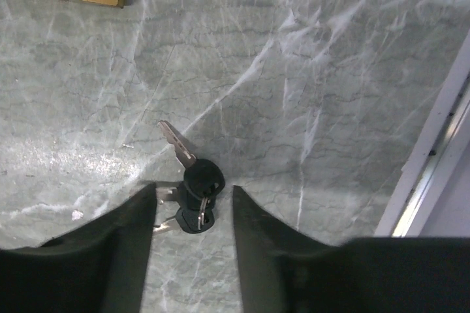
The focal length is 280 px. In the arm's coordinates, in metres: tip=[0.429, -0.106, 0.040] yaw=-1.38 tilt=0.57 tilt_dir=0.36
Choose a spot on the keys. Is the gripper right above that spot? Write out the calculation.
Keys: pixel (202, 182)
Going straight down, the gripper lands at: (198, 176)
Gap right in the picture ≈ 0.002 m
Gap up in the picture ≈ -0.004 m
Picture right, in the arm's axes = (cos(yaw), sin(yaw)) = (cos(-1.38), sin(-1.38)) = (0.190, -0.982)
Picture up, in the arm's axes = (-sin(yaw), cos(yaw)) = (0.982, 0.190)
Move = gap right × picture right + gap up × picture up = 0.002 × (0.190, -0.982) + (-0.004) × (0.982, 0.190) = (-0.004, -0.003) m
New position = tip + move = (0.429, -0.106) + (-0.004, -0.003) = (0.425, -0.109) m
Length of the move = √((-0.004)² + (-0.003)²) = 0.005 m
Lined up (within 0.02 m)? 0.005 < 0.02, so yes
